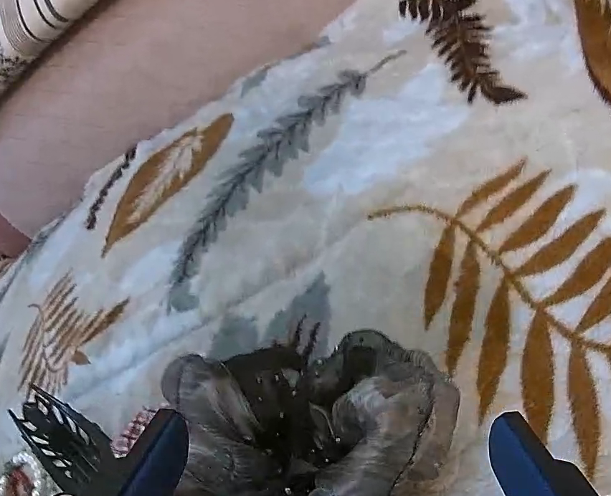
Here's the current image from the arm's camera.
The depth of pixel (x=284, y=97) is three hundred sixty-nine millimetres.
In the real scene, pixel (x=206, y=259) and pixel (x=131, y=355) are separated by eighty-one millimetres, point to point.
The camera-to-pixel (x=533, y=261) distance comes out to one hundred sixty-eight millimetres.
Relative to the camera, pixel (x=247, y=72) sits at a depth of four hundred eighty-three millimetres.
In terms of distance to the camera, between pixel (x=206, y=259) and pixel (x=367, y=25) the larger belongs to pixel (x=367, y=25).
